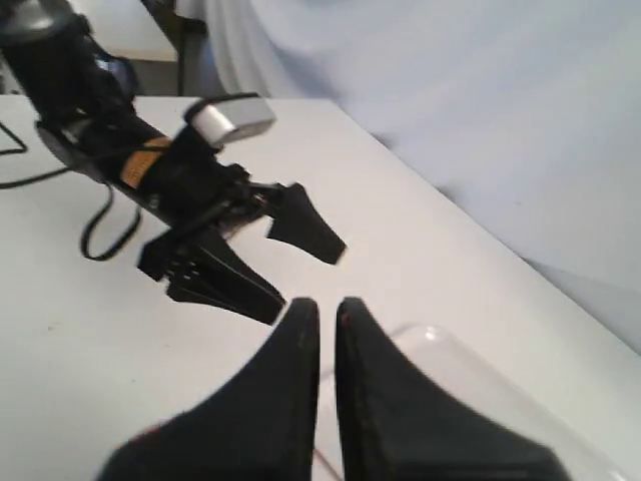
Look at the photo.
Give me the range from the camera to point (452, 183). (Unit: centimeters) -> 76 centimetres.
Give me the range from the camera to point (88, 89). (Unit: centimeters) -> 38 centimetres.
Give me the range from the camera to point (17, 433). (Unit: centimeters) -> 35 centimetres.
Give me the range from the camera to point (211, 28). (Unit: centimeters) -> 160 centimetres.
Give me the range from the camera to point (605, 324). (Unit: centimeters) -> 58 centimetres.
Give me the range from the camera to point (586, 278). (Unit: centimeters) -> 59 centimetres.
